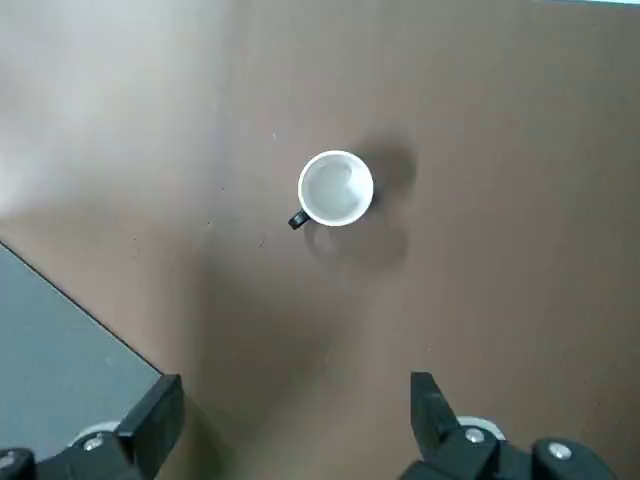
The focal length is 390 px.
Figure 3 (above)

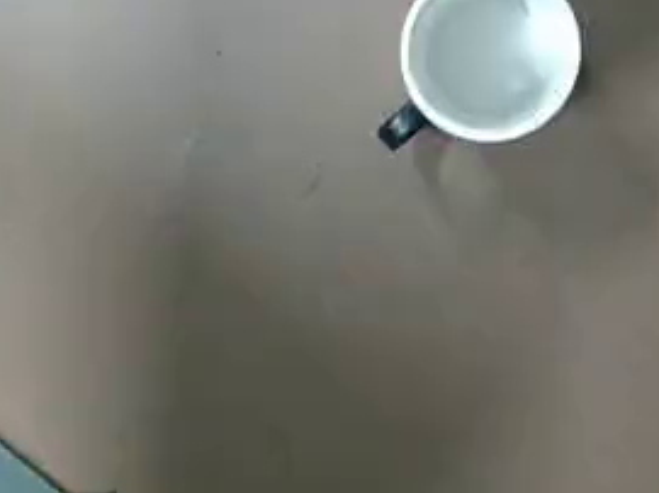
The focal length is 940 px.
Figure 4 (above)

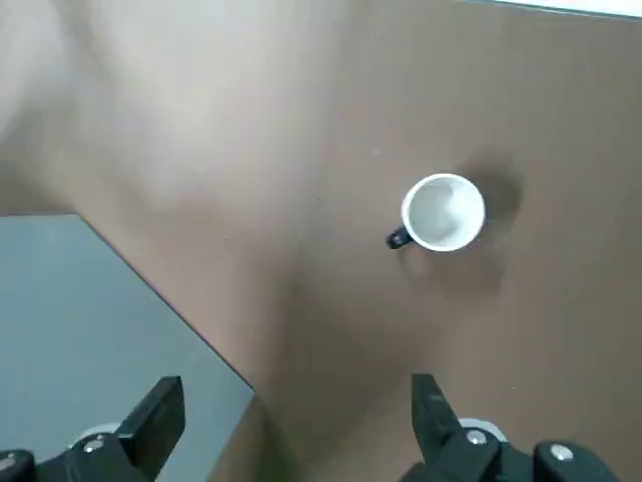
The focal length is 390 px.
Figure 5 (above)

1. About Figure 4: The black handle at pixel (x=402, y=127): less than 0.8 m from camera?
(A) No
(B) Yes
(B)
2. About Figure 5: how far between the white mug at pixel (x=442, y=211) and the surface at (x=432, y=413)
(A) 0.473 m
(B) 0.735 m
(A)
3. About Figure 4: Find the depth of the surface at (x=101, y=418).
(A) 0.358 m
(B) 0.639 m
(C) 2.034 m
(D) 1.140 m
(B)
